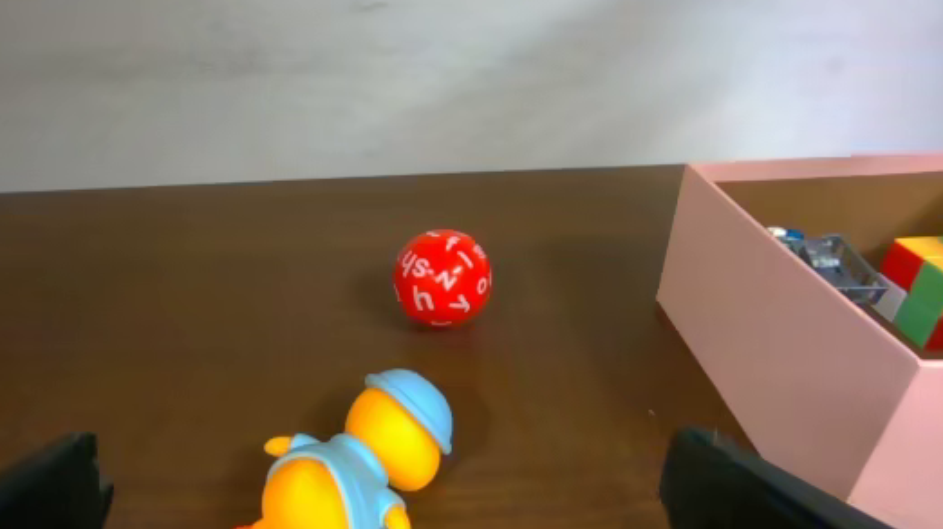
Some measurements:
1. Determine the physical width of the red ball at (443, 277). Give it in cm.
6.2 cm.
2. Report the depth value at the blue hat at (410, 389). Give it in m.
0.287 m.
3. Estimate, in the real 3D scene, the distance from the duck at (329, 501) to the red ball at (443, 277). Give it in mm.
167 mm.
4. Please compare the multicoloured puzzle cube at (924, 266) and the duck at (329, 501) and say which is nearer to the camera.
The duck.
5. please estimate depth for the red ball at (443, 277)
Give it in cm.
37.0 cm.
